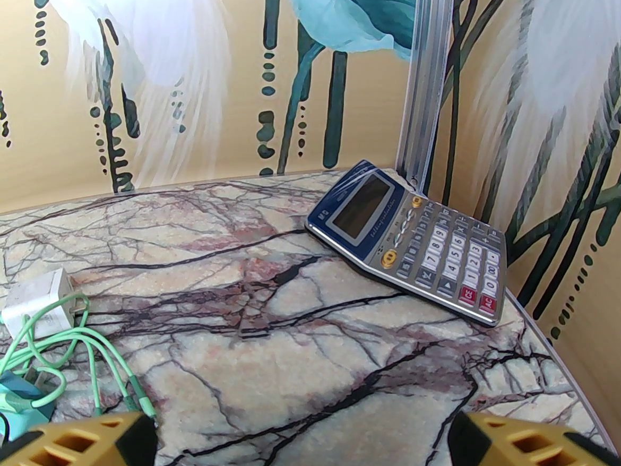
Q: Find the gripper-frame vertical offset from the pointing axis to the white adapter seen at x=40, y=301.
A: 45 millimeters down
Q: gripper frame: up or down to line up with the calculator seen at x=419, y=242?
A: down
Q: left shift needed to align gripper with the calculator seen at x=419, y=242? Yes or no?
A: no
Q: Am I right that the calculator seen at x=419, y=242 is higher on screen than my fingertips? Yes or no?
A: yes
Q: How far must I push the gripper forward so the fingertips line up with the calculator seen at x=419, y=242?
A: 205 millimeters
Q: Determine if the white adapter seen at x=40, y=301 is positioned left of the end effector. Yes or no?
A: yes
